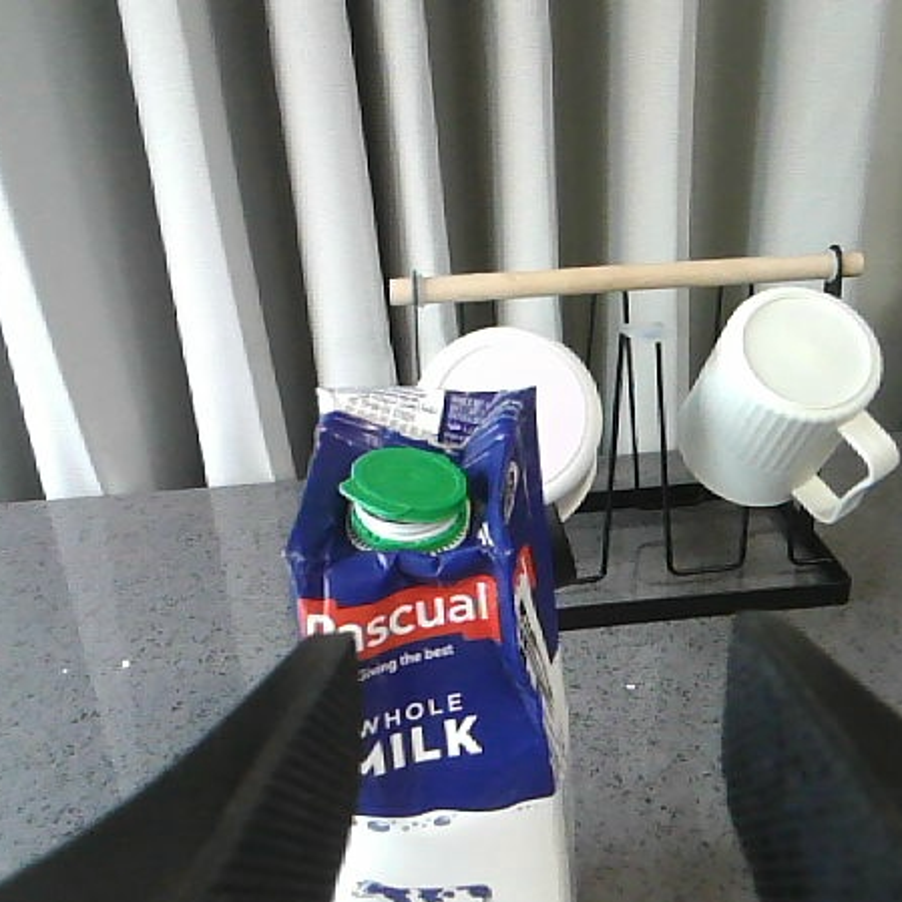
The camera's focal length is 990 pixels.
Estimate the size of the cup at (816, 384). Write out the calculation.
Actual size ≈ 11.3 cm
Opposite edges: (751, 505), (855, 313)
Size in pixels = √((855 − 751)² + (505 − 313)²) = 218 px
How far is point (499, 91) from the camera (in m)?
0.581
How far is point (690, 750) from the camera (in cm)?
43.2
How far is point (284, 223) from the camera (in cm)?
64.4
